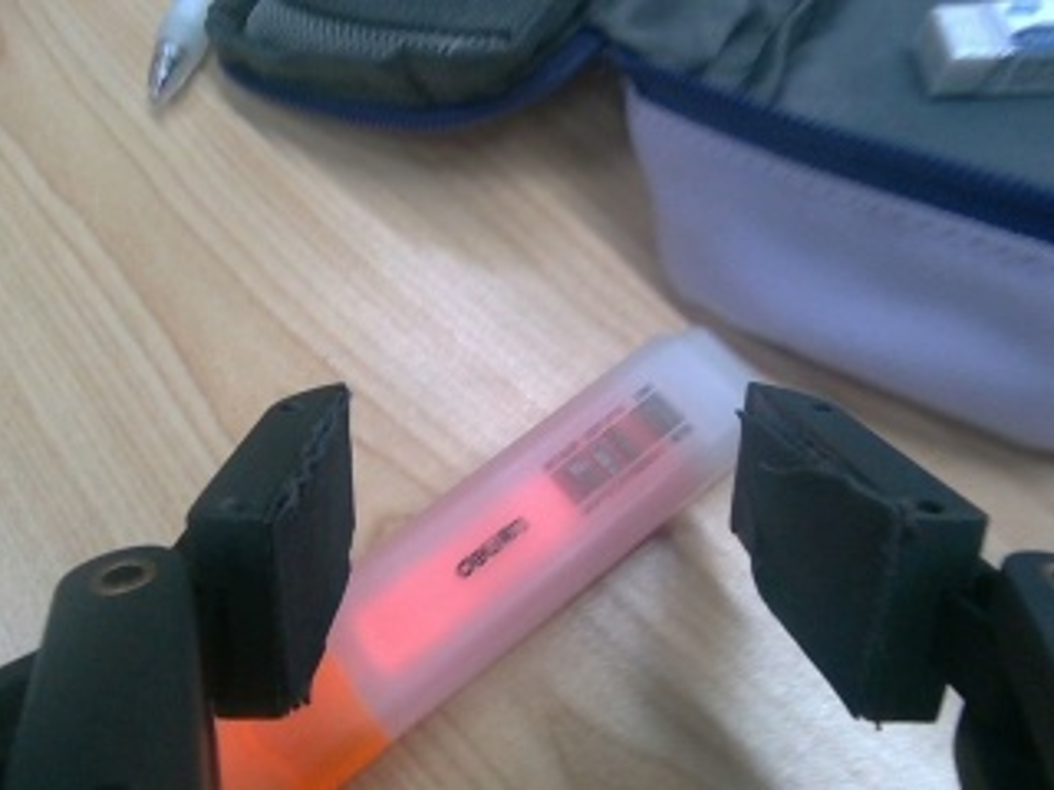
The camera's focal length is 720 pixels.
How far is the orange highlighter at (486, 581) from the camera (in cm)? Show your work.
Physical size ≈ 2.4 cm
Edge pixels: (428, 509), (526, 629)
Size in the image = √((526 − 428)² + (629 − 509)²) = 155 px
Distance from the camera = focal length × physical size / size in the image = 720 × 2.4 / 155 = 11.1 cm
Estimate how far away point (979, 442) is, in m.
0.125
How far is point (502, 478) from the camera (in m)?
0.114
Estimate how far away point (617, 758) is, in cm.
10.6
